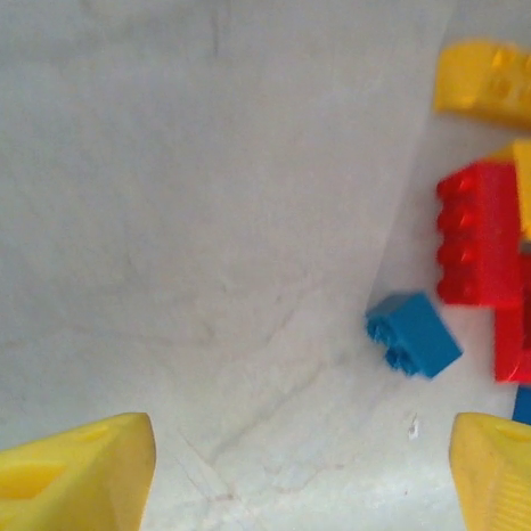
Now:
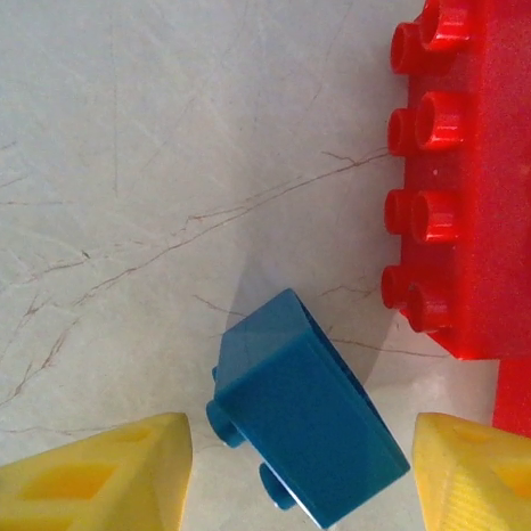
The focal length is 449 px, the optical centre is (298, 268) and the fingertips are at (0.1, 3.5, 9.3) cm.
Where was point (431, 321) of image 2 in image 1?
[465, 294]
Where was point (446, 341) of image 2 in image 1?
[472, 302]
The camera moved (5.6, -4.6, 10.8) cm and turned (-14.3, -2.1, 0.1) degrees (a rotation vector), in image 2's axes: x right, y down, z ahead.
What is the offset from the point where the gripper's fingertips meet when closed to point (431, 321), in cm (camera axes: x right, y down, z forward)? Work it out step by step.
Same point in image 1: (465, 294)
Lens distortion: small
Without the rotation = (465, 294) rotated by (14.3, 2.1, -0.1) degrees = (487, 180)
Parallax in y = 180 - 321 = -141 px
Pixels from centre = 180 - 268 = -88 px
Depth = (focal length * move down - pixels from centre * move ahead) / parallax = (449 * (-4.6) - (-88) * 10.8) / (-141) = (-2065.4 - (-950.4)) / (-141) = -1115 / (-141) = 7.9 cm
Right of the camera = (x - centre x) * depth / focal length = (431 - 298) * 7.9 / 449 = 2.3 cm
Down from the camera = (y - centre y) * depth / focal length = (321 - 268) * 7.9 / 449 = 0.9 cm
From the fingertips = (right, down, depth) - fingertips = (2.3, 0.9, 7.9) - (0.1, 3.5, 9.3) = (2.2, -2.6, -1.4) cm
Between the fingers? no
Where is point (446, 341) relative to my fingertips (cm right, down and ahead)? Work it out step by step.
Same point in image 1: (472, 302)
Lens distortion: small
Without the rotation = (472, 302) rotated by (14.3, 2.1, -0.1) degrees = (494, 188)
Parallax in y = 188 - 341 = -153 px
Pixels from centre = 188 - 268 = -80 px
Depth = (focal length * move down - pixels from centre * move ahead) / parallax = (449 * (-4.6) - (-80) * 10.8) / (-153) = (-2065.4 - (-864)) / (-153) = -1201.4 / (-153) = 7.9 cm
Right of the camera = (x - centre x) * depth / focal length = (446 - 298) * 7.9 / 449 = 2.6 cm
Down from the camera = (y - centre y) * depth / focal length = (341 - 268) * 7.9 / 449 = 1.3 cm
From the fingertips = (right, down, depth) - fingertips = (2.6, 1.3, 7.9) - (0.1, 3.5, 9.3) = (2.5, -2.2, -1.4) cm
Between the fingers? no
